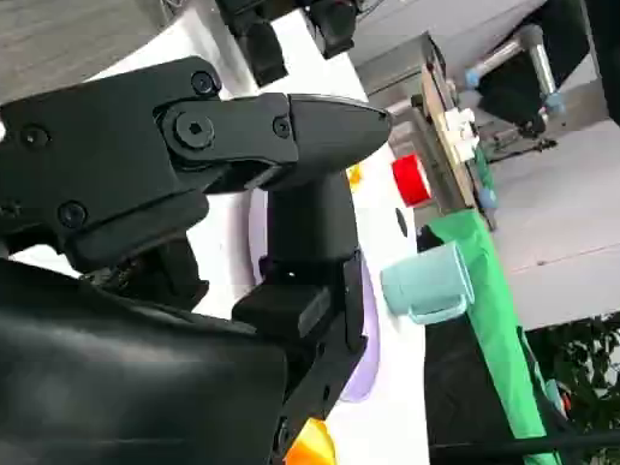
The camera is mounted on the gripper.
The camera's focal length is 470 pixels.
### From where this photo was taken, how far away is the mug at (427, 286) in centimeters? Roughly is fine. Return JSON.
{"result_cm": 56}

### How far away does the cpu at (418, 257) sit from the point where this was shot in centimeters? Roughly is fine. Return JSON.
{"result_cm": null}

